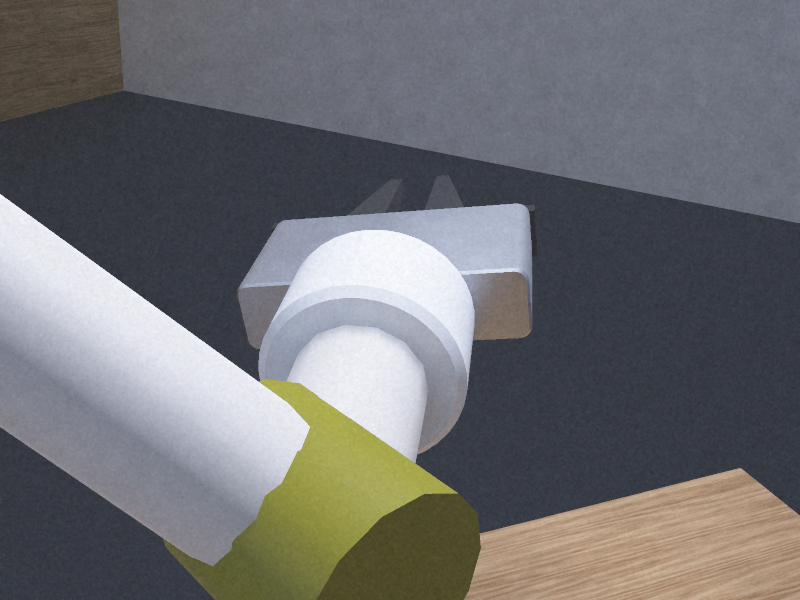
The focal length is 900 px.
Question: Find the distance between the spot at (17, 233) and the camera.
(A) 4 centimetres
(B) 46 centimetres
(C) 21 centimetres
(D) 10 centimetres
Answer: (C) 21 centimetres

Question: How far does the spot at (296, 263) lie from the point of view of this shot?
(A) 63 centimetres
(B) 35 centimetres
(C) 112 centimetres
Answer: (B) 35 centimetres

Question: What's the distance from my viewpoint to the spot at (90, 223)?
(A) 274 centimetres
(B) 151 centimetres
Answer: (A) 274 centimetres

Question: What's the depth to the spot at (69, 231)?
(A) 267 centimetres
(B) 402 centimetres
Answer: (A) 267 centimetres

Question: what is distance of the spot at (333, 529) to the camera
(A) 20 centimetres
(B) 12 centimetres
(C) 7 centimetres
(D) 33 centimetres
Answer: (A) 20 centimetres

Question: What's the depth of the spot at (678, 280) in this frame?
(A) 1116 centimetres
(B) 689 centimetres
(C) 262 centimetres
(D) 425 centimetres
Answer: (C) 262 centimetres

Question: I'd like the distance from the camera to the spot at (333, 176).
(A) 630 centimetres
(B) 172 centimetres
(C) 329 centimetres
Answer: (C) 329 centimetres

